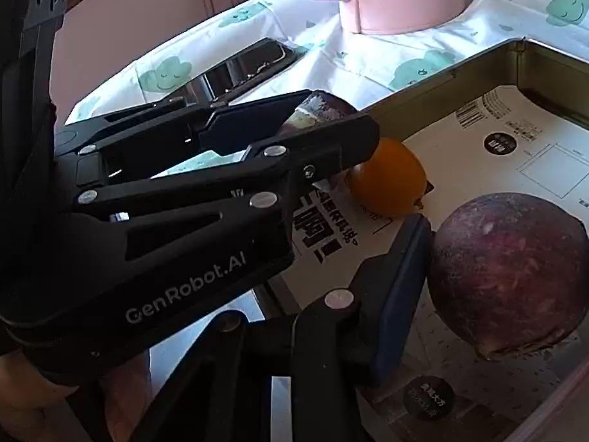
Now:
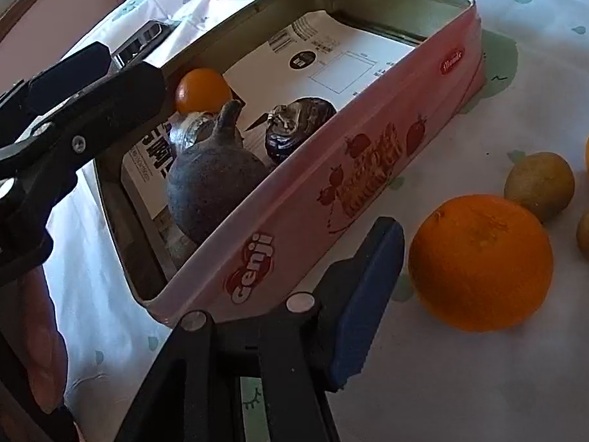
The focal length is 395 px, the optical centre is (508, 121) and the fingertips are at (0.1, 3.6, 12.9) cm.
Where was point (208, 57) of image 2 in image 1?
[390, 119]
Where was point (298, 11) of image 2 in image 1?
[489, 82]
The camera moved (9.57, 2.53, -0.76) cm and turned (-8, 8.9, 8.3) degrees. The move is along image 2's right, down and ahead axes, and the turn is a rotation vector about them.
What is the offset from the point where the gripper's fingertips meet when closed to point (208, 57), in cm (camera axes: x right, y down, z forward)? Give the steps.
In image 1: (390, 119)
Lens distortion: too large to triangulate
Depth by eye ≈ 19.2 cm
Right of the camera ≈ -18.8 cm
Down from the camera ≈ -4.0 cm
From the fingertips = (right, down, depth) - fingertips = (-18.8, -4.0, 19.2) - (0.1, 3.6, 12.9) = (-18.9, -7.6, 6.3) cm
Would closing now pinch that exact spot? no
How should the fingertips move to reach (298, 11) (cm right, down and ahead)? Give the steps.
In image 1: (489, 82)
Lens distortion: too large to triangulate
Depth by eye ≈ 24.6 cm
Right of the camera ≈ -15.1 cm
Down from the camera ≈ -7.9 cm
From the fingertips = (right, down, depth) - fingertips = (-15.1, -7.9, 24.6) - (0.1, 3.6, 12.9) = (-15.2, -11.5, 11.7) cm
Would closing now pinch that exact spot? no
